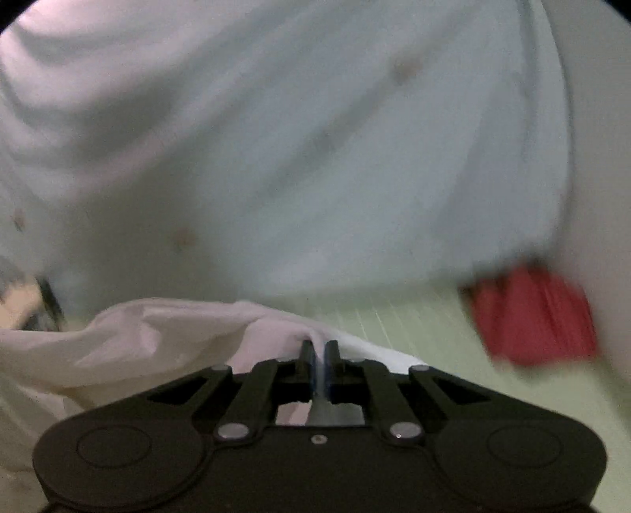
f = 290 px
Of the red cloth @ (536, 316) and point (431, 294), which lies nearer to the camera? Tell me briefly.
The red cloth @ (536, 316), by the look of it.
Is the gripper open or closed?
It looks closed or nearly closed, with its fingertips close together.
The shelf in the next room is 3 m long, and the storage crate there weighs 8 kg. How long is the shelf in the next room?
3 m
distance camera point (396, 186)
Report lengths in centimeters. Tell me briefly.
Around 48.5 cm.
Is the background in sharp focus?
No, the background looks soft and blurry.
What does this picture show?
A black gripper is at a piece of white cloth above a pale green surface, with a large pale blue cloth hanging behind and a red, fabric-like item on the right.
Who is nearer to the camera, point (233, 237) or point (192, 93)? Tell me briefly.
Point (192, 93), I think.
